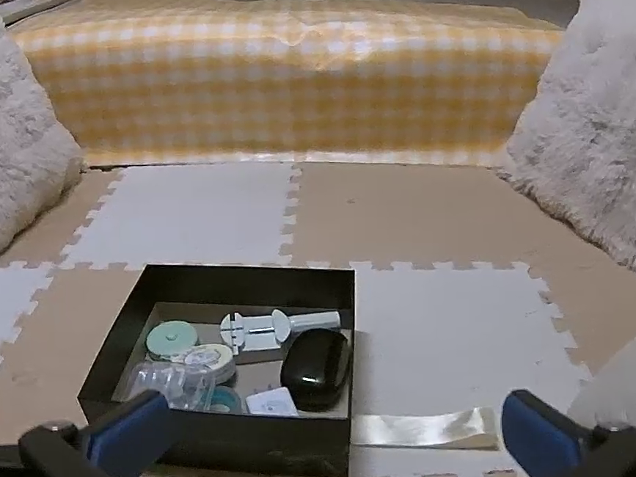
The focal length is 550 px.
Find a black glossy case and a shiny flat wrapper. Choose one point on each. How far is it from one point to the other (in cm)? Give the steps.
Black glossy case: pixel (316, 370), depth ~ 43.4 cm
Shiny flat wrapper: pixel (428, 428), depth ~ 41.5 cm
Gap across the image ~ 10.0 cm
Depth gap = 43.4 - 41.5 = 1.9 cm
Straight-line distance = sqrt(gap across the image**2 + depth gap**2) = sqrt(10.0**2 + 1.9**2) = 10.2 cm
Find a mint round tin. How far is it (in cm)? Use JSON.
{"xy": [172, 339], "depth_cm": 48.3}
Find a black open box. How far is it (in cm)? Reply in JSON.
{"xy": [322, 284], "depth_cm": 49.6}
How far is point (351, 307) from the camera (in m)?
0.477
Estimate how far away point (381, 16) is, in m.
0.787
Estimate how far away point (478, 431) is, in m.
0.399
